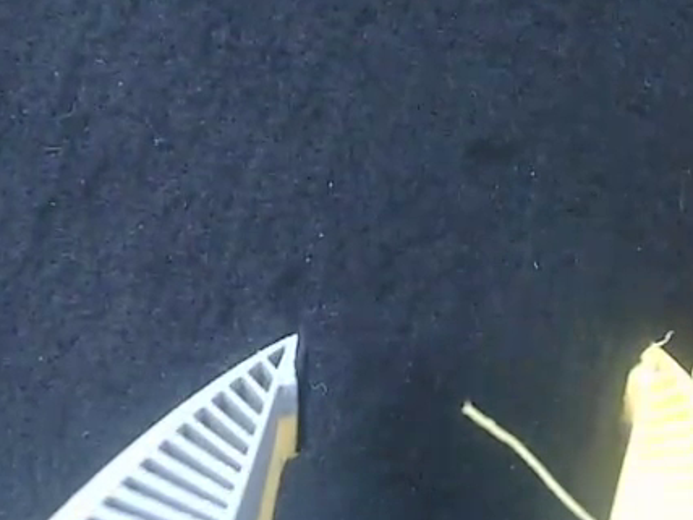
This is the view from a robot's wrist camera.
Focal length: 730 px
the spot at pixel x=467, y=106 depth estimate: 0.191 m.
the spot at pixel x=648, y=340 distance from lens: 0.171 m.
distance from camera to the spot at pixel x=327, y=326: 0.172 m.
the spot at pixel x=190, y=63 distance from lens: 0.194 m.
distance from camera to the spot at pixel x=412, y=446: 0.163 m.
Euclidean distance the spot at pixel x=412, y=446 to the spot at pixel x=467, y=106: 0.088 m.
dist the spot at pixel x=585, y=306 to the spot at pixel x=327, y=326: 0.062 m.
